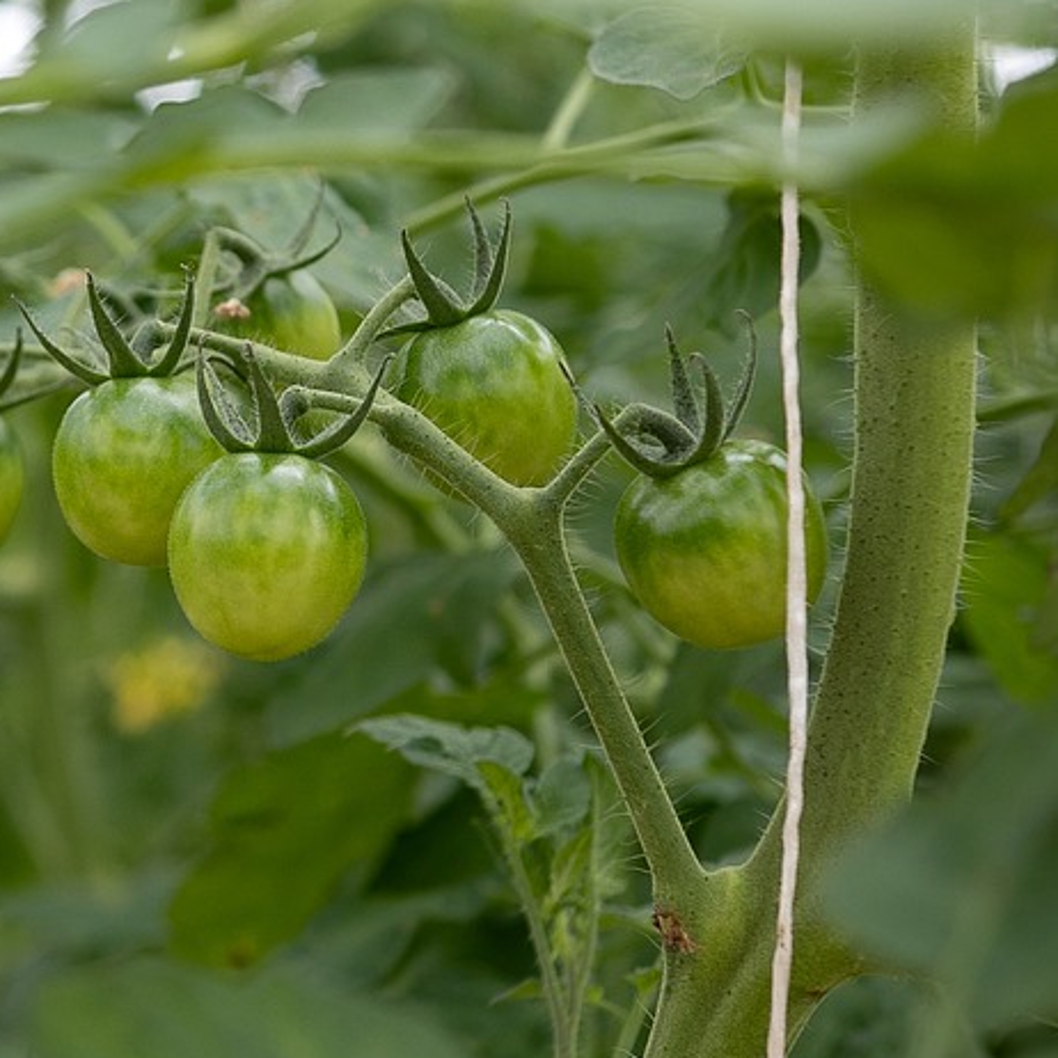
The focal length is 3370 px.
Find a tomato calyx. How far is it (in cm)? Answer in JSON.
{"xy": [271, 408], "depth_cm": 48.4}
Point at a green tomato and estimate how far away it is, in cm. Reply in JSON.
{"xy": [715, 546], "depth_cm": 48.4}
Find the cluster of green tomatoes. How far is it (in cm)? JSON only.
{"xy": [282, 493], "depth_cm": 47.7}
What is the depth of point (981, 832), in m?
0.355
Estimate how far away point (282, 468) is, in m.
0.479
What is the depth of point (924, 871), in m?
0.354
